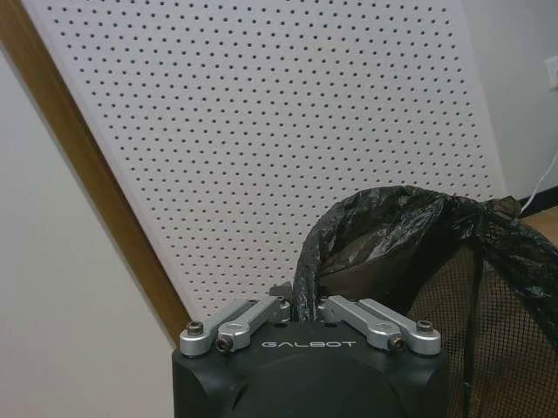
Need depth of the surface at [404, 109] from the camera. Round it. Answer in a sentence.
The range from the camera to the surface at [404, 109] is 0.49 m.

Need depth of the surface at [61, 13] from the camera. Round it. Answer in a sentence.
The range from the camera to the surface at [61, 13] is 0.45 m.

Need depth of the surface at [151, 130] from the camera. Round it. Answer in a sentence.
The range from the camera to the surface at [151, 130] is 0.49 m.

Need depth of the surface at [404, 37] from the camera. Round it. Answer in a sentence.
The range from the camera to the surface at [404, 37] is 0.46 m.

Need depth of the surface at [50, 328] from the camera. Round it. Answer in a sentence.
The range from the camera to the surface at [50, 328] is 0.61 m.

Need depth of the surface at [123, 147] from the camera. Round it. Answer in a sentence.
The range from the camera to the surface at [123, 147] is 0.49 m.

